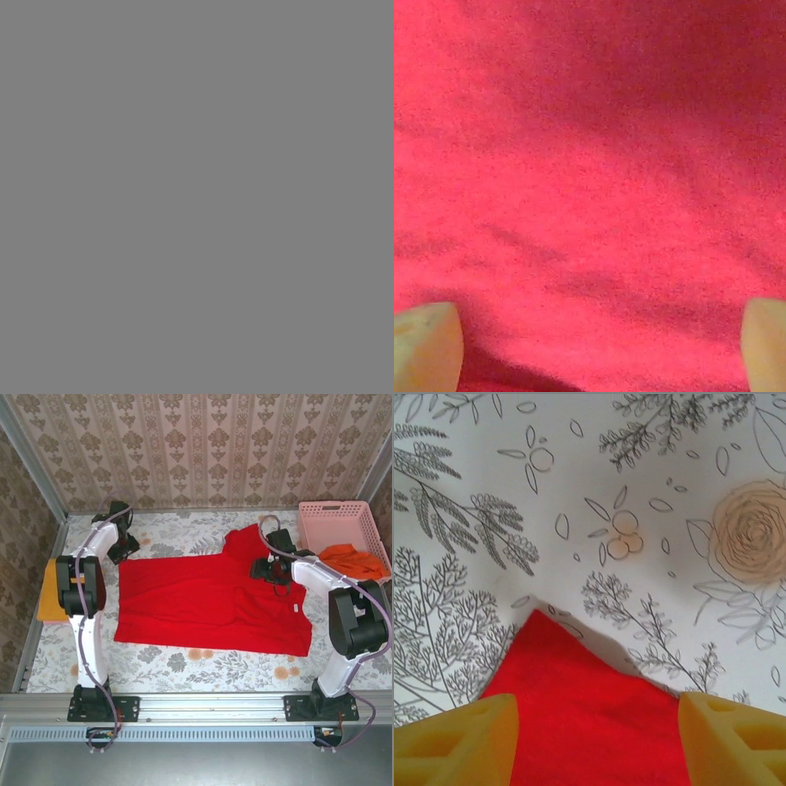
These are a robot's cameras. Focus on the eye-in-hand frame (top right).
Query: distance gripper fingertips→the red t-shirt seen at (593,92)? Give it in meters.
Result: 0.078 m
